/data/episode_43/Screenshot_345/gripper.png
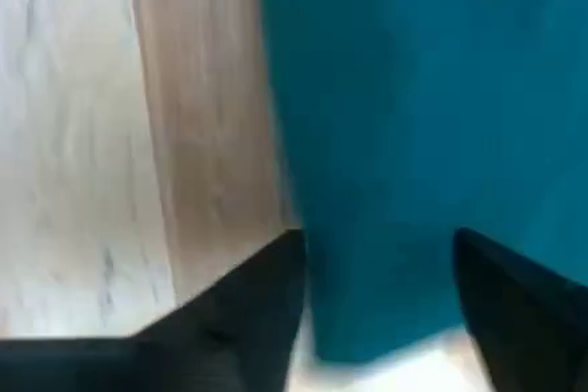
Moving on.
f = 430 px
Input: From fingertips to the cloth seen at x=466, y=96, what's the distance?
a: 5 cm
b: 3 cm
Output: a
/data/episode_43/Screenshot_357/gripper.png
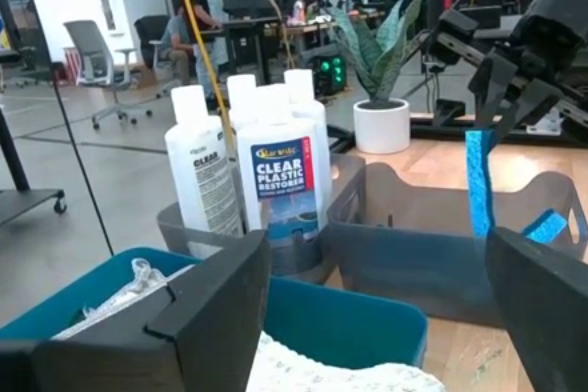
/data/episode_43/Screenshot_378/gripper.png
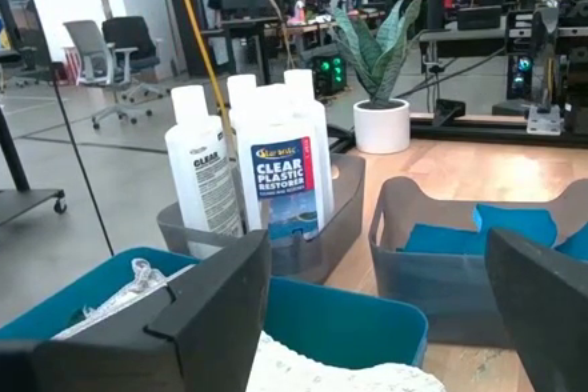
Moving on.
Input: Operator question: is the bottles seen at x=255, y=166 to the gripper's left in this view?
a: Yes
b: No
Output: a
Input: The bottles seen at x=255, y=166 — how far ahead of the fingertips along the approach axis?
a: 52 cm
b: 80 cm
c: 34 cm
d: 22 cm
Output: d
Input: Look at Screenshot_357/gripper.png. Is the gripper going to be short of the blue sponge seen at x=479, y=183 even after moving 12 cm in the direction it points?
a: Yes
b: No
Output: a
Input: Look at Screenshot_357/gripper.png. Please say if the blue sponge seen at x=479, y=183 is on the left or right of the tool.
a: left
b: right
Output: b
